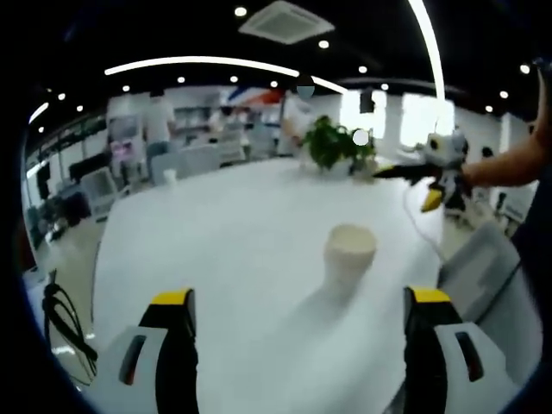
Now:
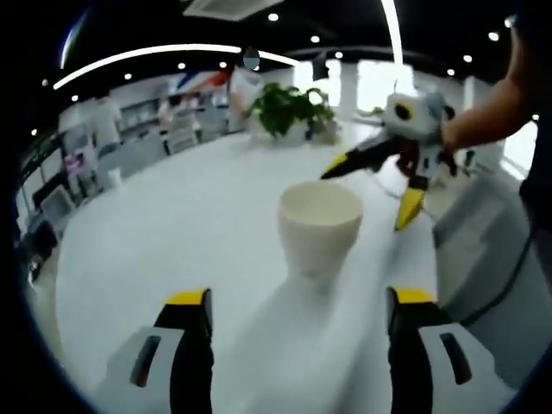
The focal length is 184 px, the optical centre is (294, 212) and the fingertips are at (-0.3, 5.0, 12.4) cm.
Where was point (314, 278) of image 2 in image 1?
[340, 288]
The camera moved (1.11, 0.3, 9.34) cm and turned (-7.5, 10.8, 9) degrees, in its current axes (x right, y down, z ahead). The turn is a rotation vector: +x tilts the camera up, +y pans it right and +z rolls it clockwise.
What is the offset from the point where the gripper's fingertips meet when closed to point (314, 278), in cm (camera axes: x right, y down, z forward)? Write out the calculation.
In image 1: (340, 288)
Lens distortion: too large to triangulate
Depth ≈ 17.8 cm
Right of the camera ≈ 2.1 cm
Down from the camera ≈ 6.7 cm
From the fingertips = (right, down, depth) − fingertips = (2.1, 6.7, 17.8) − (-0.3, 5.0, 12.4) = (2.4, 1.7, 5.4) cm
Between the fingers? no
